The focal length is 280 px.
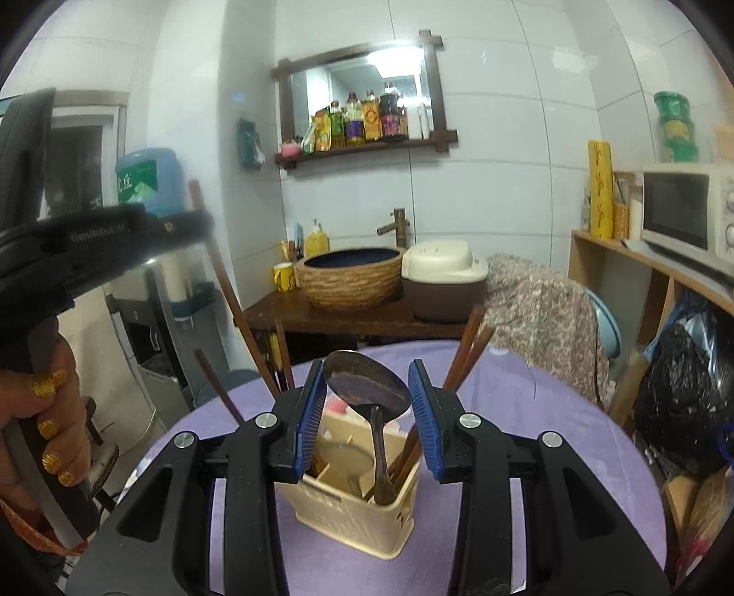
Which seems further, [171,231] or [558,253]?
[558,253]

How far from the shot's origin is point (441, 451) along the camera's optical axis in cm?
7.0

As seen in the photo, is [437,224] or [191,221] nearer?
[191,221]

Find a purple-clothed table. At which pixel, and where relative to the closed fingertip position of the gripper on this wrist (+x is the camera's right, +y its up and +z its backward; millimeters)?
(569, 409), offset (329, -149, -217)

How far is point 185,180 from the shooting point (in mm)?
850

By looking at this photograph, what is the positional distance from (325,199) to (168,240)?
1123 mm

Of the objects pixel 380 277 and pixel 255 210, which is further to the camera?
pixel 255 210

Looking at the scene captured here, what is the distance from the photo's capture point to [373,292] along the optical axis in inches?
33.02

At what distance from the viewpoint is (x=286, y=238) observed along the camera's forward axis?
126.6 cm

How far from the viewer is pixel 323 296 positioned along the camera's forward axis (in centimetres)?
84.9

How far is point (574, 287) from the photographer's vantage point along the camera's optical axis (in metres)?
0.627

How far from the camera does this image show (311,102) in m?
1.039

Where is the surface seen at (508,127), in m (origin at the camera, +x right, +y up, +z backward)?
(0.566, 0.675, -0.878)

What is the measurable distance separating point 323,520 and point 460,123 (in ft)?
4.031

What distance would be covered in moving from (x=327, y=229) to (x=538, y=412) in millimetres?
1076

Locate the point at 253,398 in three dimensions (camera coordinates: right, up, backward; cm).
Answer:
(-21.7, -19.5, -48.4)

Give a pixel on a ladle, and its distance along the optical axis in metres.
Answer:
(367, 383), 0.115 metres

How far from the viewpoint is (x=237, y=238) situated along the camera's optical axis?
942mm

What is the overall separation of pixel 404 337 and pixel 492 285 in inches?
12.48

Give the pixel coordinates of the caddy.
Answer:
[353, 514]
